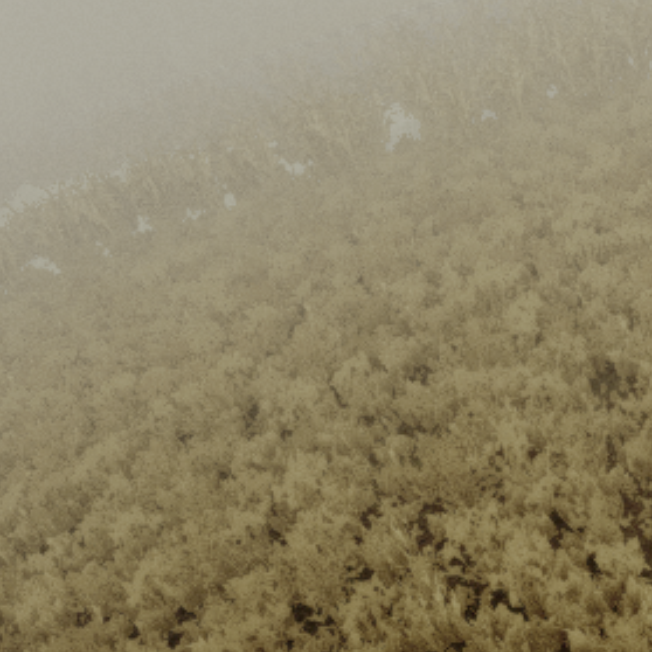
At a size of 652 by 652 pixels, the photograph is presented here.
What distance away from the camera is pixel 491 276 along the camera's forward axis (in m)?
8.90

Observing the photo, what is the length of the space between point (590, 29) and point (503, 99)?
2.48 metres

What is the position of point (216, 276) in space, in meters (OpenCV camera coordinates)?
(-1.80, -0.87, 13.15)

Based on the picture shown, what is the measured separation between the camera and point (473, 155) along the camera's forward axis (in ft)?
43.7

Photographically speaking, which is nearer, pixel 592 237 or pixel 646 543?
pixel 646 543

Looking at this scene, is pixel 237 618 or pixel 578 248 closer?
pixel 237 618

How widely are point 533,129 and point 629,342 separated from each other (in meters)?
7.62

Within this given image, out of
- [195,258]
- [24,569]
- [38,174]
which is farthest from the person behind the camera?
[38,174]

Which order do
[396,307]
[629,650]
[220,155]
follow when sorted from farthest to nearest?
[220,155] → [396,307] → [629,650]

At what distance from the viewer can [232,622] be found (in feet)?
20.1

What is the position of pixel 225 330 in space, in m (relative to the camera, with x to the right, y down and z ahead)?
(-1.47, 0.04, 11.83)

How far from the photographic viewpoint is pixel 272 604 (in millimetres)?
6168

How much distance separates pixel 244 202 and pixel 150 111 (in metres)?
18.9

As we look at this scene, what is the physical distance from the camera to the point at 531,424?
7.07 metres

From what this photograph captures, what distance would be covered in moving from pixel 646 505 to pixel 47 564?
5.92m

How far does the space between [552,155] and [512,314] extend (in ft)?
16.5

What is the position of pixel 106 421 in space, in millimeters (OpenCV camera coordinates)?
(-2786, 1222, 10279)

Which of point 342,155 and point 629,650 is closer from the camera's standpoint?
point 629,650

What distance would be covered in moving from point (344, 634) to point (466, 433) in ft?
6.77

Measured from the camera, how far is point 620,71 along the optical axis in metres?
15.0

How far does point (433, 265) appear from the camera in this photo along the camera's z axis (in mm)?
10587

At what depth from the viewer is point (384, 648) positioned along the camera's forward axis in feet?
17.6
